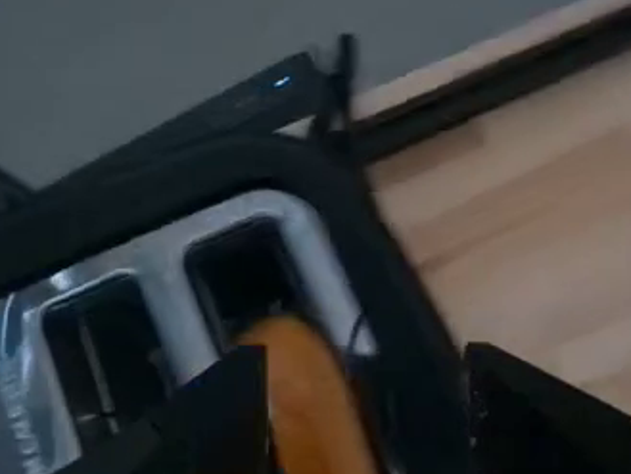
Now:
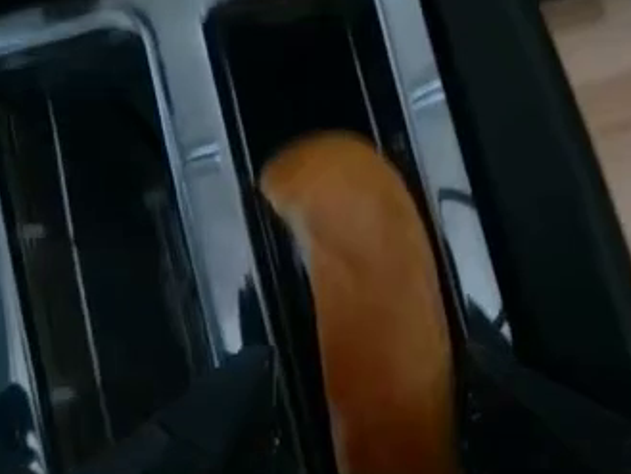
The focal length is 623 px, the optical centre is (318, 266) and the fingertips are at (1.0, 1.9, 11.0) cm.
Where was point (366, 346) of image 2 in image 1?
[312, 461]
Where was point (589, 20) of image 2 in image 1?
[475, 143]
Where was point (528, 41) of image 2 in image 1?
[373, 240]
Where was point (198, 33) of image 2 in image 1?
[176, 268]
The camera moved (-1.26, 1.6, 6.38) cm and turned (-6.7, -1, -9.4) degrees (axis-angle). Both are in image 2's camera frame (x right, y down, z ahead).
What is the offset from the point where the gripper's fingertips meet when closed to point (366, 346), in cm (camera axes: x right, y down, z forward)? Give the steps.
In image 1: (312, 461)
Lens distortion: small
With the camera's turn undone = (312, 461) rotated by (6.7, 1, 9.4) degrees = (298, 381)
Parallax in x = 298 − 366 = -68 px
Pixels from centre = 298 − 318 = -20 px
Depth = (focal length × move right − pixels from centre × move ahead) / parallax = (623 × (-1.26) − (-20) × 6.38) / (-68) = (-784.98 − (-127.6)) / (-68) = -657.38 / (-68) = 9.7 cm
Right of the camera = (x − centre x) × depth / focal length = (366 − 318) × 9.7 / 623 = 0.7 cm
Down from the camera = (y − centre y) × depth / focal length = (346 − 266) × 9.7 / 623 = 1.2 cm
From the fingertips = (right, down, depth) − fingertips = (0.7, 1.2, 9.7) − (1.0, 1.9, 11.0) = (-0.3, -0.7, -1.3) cm
Between the fingers? maybe
